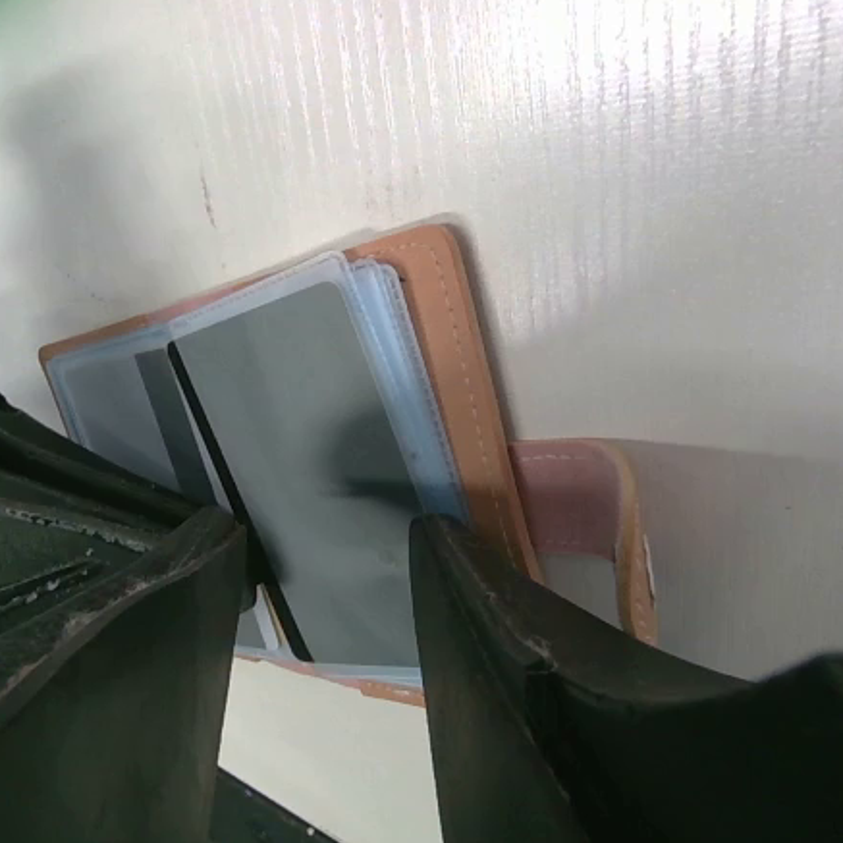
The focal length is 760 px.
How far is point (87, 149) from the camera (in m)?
0.195
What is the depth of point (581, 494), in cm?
13.1
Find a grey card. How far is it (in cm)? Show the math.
Location: (278, 373)
Edges: (253, 309), (407, 665)
Apparent span = √((407 - 253)² + (665 - 309)²) = 388 px
Physical span ≈ 8.5 cm
Distance = focal length · physical span / apparent span = 760 · 8.5 / 388 = 16.6 cm
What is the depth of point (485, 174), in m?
0.124
